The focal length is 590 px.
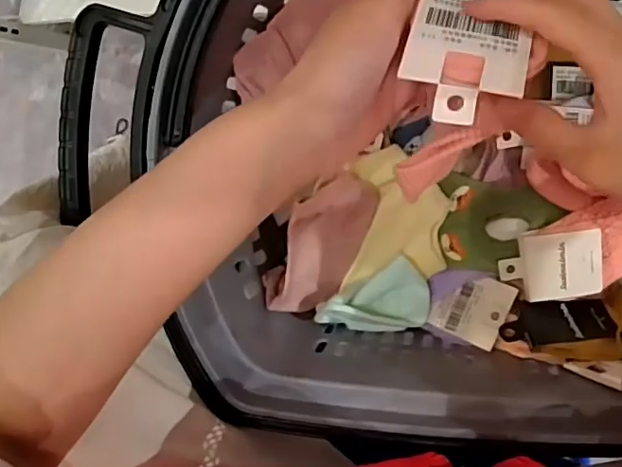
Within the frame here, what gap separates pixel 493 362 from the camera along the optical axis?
0.419 metres

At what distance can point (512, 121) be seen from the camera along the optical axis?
0.792ft

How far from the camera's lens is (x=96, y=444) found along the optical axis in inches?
12.26

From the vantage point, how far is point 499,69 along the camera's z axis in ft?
0.769

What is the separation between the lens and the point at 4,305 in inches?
9.33

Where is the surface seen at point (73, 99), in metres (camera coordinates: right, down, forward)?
(-0.173, -0.090, 0.381)

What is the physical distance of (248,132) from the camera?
0.785 feet

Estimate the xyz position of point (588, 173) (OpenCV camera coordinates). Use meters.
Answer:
(0.108, -0.024, 0.210)

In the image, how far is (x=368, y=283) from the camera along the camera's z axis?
0.446 metres

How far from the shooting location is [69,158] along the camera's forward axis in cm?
39.0

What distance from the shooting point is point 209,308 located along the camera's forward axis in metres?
0.397
